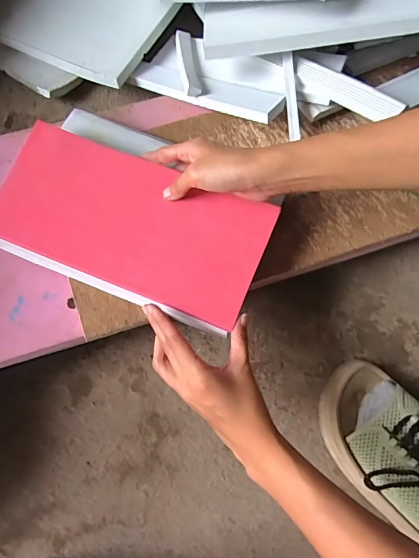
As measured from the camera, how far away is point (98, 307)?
0.406 meters

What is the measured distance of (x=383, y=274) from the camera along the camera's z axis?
52.6cm

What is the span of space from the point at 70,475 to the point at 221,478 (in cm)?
16.2

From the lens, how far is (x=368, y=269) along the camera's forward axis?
0.527 meters

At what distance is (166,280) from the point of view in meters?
0.389

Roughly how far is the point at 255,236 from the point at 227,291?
63mm

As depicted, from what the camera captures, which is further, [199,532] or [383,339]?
[383,339]

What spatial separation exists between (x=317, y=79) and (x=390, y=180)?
212mm

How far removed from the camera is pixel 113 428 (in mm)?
445

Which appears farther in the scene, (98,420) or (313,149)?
(98,420)

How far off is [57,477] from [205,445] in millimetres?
161

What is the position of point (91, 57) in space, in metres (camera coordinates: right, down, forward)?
(-0.154, -0.289, 0.523)

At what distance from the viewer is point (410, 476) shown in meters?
0.388

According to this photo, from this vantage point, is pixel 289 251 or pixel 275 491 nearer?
pixel 275 491

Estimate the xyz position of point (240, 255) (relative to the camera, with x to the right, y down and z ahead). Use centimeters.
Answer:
(3.0, -2.3, 40.0)

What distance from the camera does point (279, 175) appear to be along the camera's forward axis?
34.4 cm

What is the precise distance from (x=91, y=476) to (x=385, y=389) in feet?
1.084

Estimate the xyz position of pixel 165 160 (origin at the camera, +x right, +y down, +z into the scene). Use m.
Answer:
(-0.045, -0.120, 0.410)

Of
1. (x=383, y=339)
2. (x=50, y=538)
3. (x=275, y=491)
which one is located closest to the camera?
(x=275, y=491)

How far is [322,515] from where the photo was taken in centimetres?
29.6

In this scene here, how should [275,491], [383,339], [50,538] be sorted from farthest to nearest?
[383,339] → [50,538] → [275,491]

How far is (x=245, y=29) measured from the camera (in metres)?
0.477

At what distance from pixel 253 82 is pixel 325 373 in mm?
364
